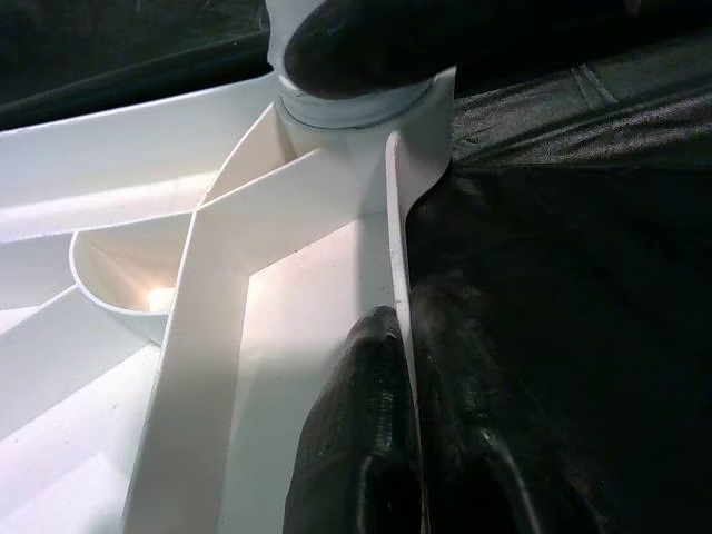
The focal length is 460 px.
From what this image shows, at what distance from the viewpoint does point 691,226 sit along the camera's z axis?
0.391 feet

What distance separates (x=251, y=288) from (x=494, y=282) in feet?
0.26

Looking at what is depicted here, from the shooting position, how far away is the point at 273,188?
5.45 inches

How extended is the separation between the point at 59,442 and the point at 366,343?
0.408ft

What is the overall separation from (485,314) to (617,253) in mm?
38

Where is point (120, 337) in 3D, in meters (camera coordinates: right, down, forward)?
(-0.079, 0.023, 0.150)

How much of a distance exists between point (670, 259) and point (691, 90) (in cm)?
6.7

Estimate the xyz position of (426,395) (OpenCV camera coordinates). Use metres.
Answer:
(0.010, 0.019, 0.068)

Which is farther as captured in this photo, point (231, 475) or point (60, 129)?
point (60, 129)

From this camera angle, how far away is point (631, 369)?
0.10 metres

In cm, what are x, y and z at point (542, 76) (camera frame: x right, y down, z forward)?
(6.4, -6.7, 15.7)

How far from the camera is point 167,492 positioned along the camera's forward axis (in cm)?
9.7

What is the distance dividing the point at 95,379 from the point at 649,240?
0.17 meters

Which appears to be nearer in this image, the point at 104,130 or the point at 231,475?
the point at 231,475

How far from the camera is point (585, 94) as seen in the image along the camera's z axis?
15.0cm

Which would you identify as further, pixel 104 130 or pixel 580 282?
pixel 104 130

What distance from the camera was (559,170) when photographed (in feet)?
0.46

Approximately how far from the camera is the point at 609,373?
10.3 centimetres

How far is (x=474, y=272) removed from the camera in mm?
125

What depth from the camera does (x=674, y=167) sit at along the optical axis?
0.13 m

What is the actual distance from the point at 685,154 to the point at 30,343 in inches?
8.07
